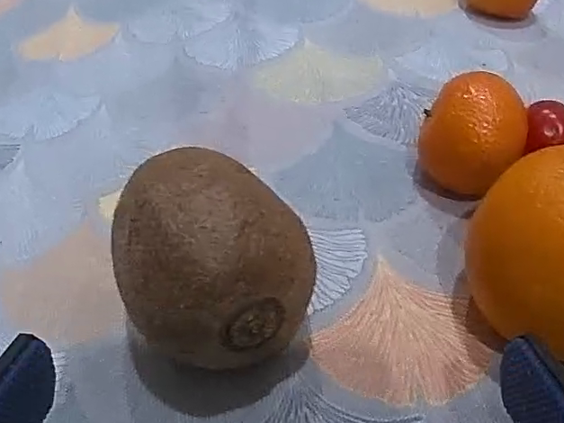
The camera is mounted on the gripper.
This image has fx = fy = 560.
Can you work out the 3D position of the kiwi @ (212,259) relative to the camera? Please use x right, y up, z backward and give the numbers in inches. [-0.5, -0.6, -4.6]
